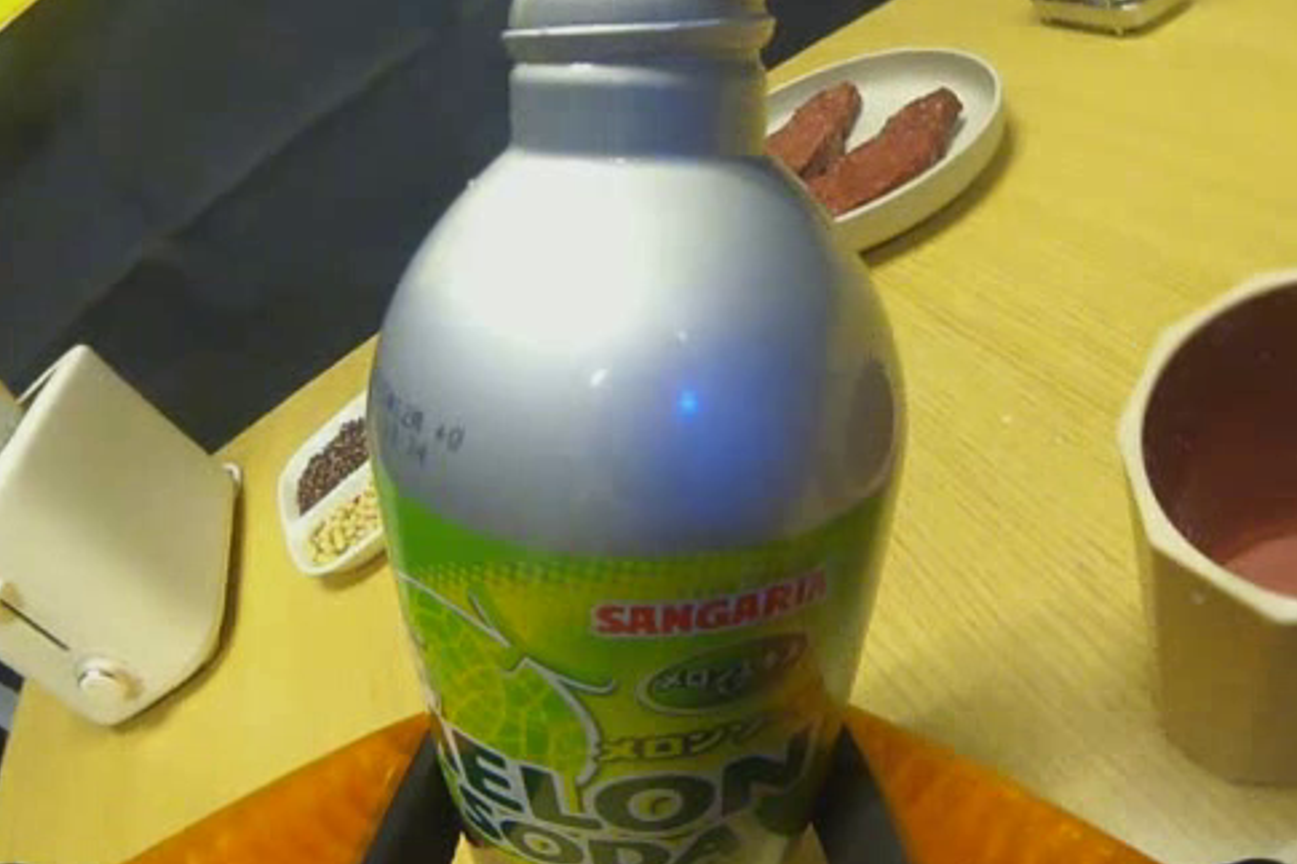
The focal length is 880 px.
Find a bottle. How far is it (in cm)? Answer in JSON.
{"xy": [643, 405], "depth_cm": 7.6}
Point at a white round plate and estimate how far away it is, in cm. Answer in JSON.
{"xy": [891, 76], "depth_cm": 44.6}
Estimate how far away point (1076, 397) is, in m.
0.240
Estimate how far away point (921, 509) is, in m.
0.236
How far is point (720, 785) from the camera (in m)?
0.098
